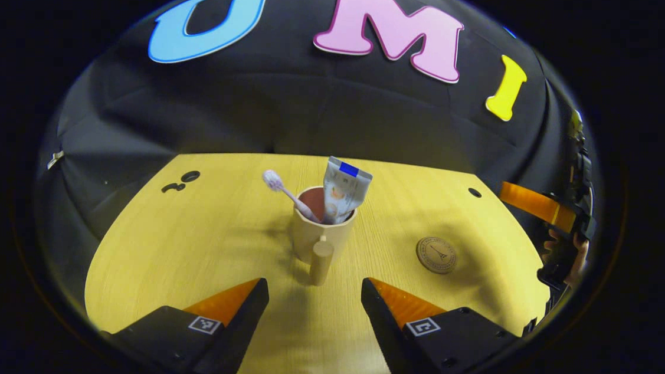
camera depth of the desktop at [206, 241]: 24.1 centimeters
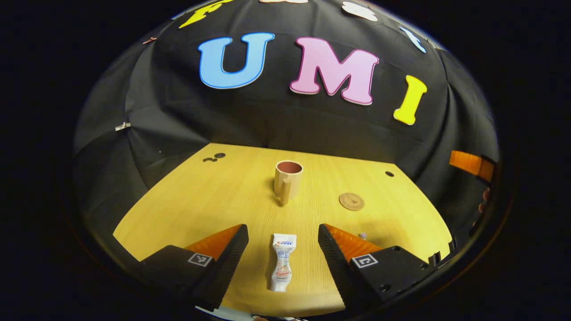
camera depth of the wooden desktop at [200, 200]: 35.4 centimeters
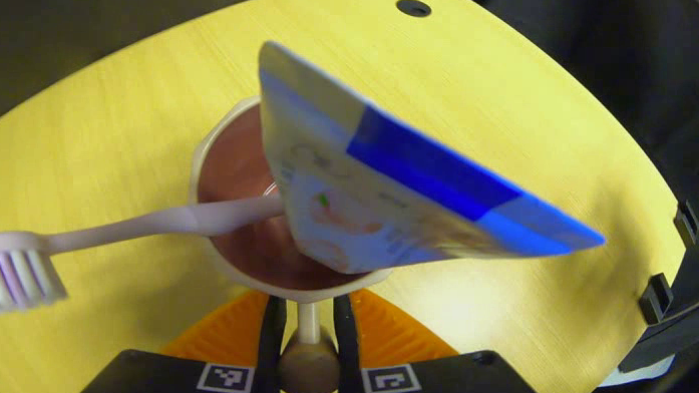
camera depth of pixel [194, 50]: 30.3 centimeters
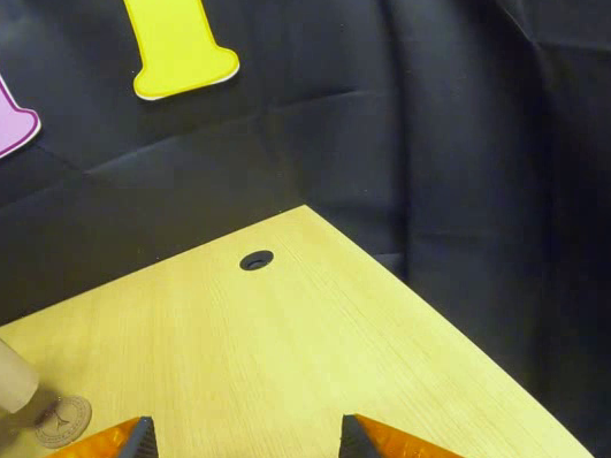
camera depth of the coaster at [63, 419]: 28.7 centimeters
